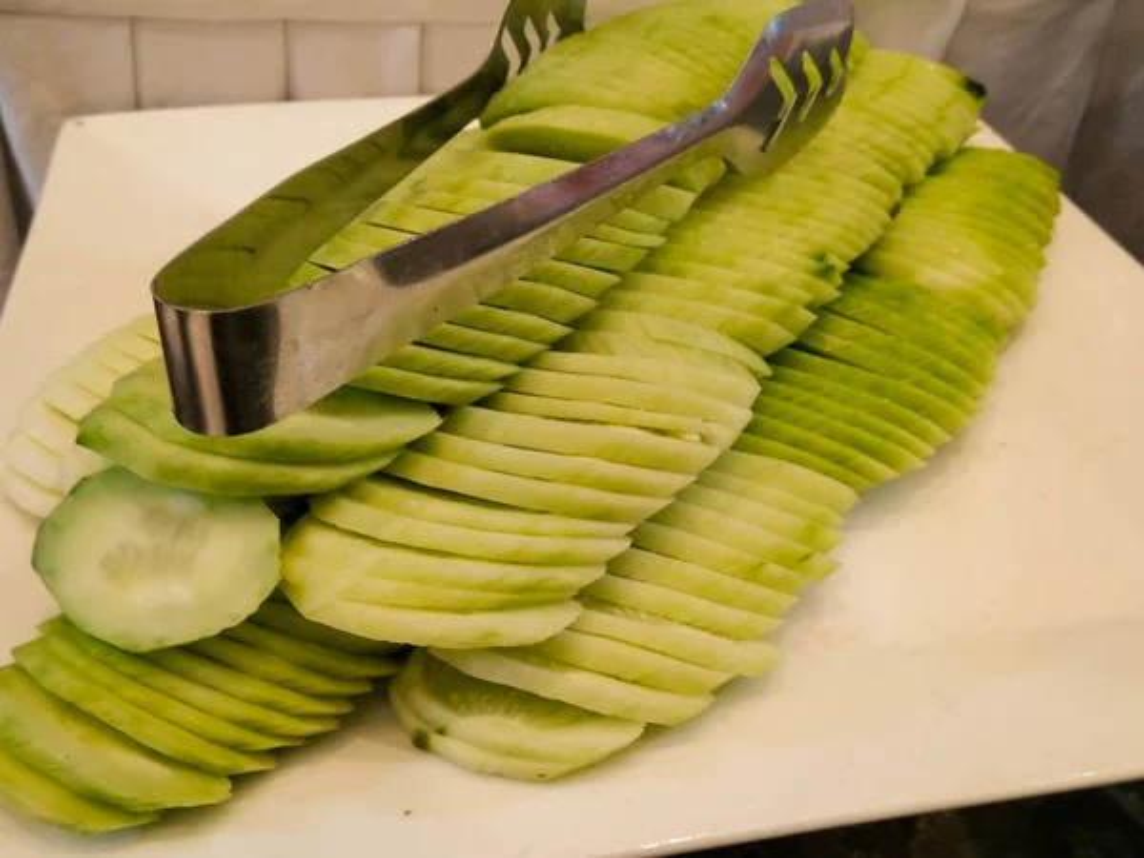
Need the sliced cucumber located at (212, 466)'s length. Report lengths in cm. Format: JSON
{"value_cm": 5.9}
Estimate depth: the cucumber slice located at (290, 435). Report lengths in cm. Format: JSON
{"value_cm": 32.2}
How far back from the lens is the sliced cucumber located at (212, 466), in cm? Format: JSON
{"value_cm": 31.8}
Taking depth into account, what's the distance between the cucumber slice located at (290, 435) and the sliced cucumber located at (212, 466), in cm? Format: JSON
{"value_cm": 1.6}
